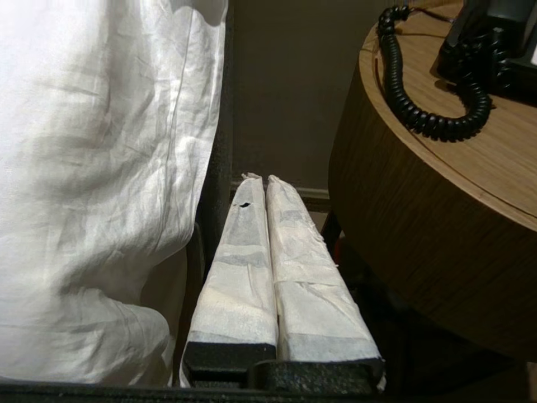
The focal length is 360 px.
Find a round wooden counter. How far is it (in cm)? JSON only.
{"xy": [430, 235], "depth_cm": 29.2}
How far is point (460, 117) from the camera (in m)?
0.291
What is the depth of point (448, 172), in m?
0.263
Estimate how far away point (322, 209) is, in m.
0.975
